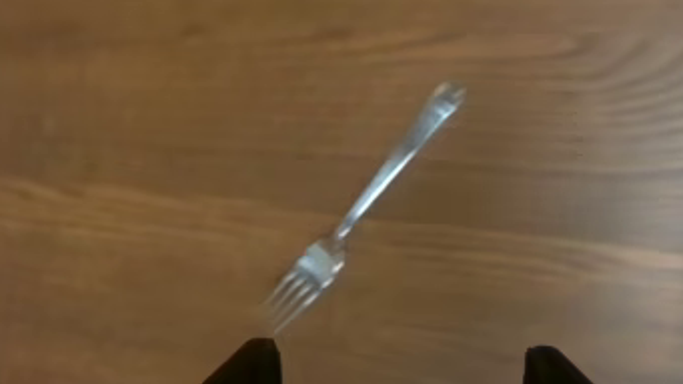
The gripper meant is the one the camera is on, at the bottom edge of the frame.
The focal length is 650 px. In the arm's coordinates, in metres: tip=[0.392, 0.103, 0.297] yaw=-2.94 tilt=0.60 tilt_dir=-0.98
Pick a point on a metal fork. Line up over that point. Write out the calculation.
Metal fork: pixel (315, 269)
Going straight down, the gripper lands at: (530, 242)
Offset right in the picture ≈ -0.137 m
Offset up in the picture ≈ -0.021 m
Picture right, in the arm's axes = (cos(yaw), sin(yaw)) = (cos(-2.94), sin(-2.94)) = (-0.980, -0.200)
Picture up, in the arm's axes = (-sin(yaw), cos(yaw)) = (0.200, -0.980)
Move = offset right * picture right + offset up * picture up = -0.137 * (-0.980, -0.200) + (-0.021) * (0.200, -0.980) = (0.130, 0.048) m
Target = tip + move = (0.392, 0.103) + (0.130, 0.048) = (0.522, 0.151) m
Distance to move = sqrt(0.130^2 + 0.048^2) = 0.139 m
Lined up already (within 0.02 m)? 0.139 >= 0.02, so no
